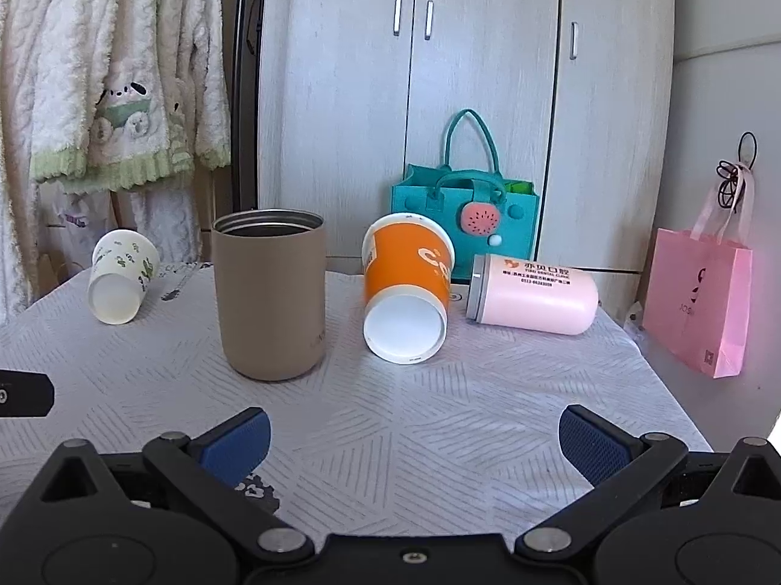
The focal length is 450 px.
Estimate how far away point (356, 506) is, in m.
0.198
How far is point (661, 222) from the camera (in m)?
1.066
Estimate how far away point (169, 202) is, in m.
0.957
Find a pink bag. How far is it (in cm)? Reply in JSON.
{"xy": [701, 305], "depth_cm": 77.0}
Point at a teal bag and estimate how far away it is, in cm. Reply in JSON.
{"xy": [464, 217], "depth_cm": 82.4}
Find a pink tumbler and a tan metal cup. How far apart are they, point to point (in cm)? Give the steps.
Pink tumbler: pixel (531, 293), depth ≈ 35.8 cm
Tan metal cup: pixel (269, 295), depth ≈ 25.5 cm
Gap across the image ≈ 18.1 cm
Depth gap = 35.8 - 25.5 = 10.3 cm
Distance = sqrt(gap across the image^2 + depth gap^2) = sqrt(18.1^2 + 10.3^2) = 20.8 cm
